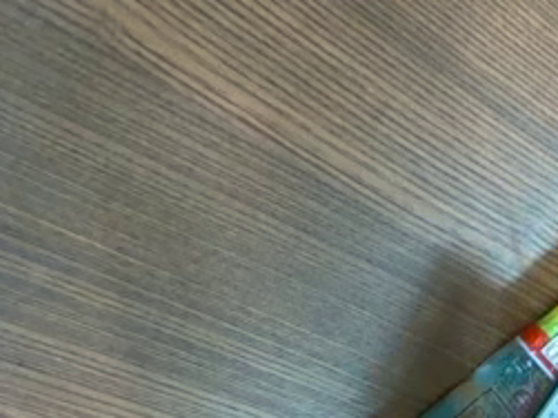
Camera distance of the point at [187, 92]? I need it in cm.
about 22.2 cm

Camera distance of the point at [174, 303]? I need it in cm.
about 24.6 cm

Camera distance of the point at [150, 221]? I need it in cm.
about 23.4 cm

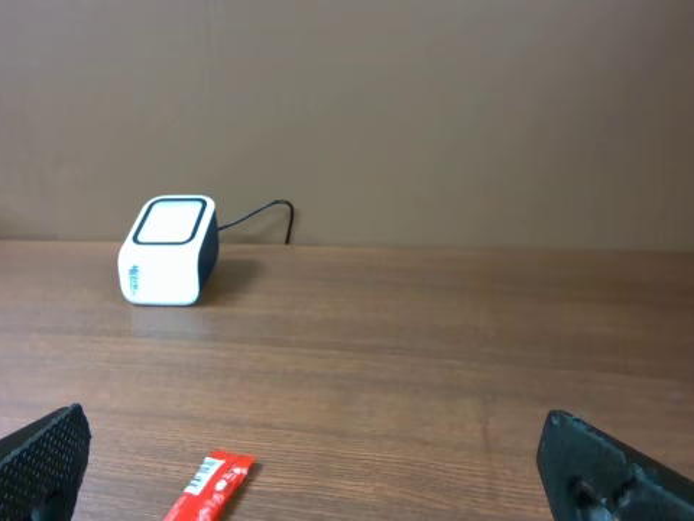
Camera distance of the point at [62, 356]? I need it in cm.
about 41.7 cm

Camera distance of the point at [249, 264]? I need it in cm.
about 58.9 cm

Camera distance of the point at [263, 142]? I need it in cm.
about 58.8 cm

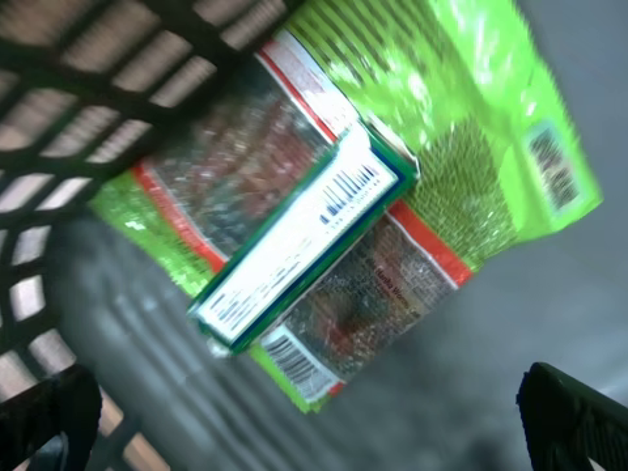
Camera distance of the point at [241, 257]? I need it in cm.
about 14.6 cm

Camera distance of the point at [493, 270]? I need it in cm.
about 18.8 cm

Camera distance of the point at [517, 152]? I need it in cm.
about 16.5 cm

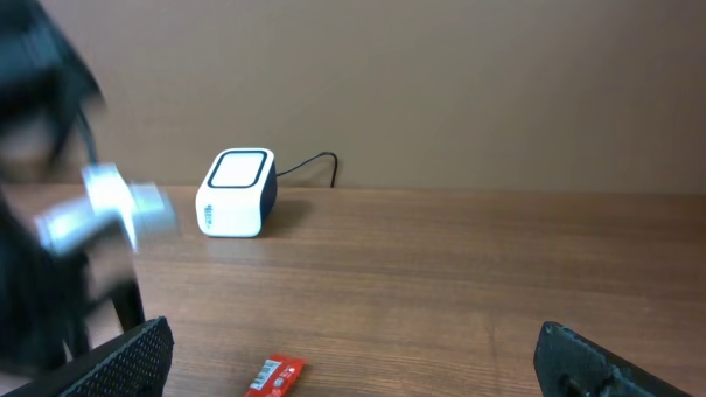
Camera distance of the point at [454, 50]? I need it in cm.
about 52.9 cm

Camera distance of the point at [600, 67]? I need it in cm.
about 51.1 cm

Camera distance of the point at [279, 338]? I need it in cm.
about 34.5 cm

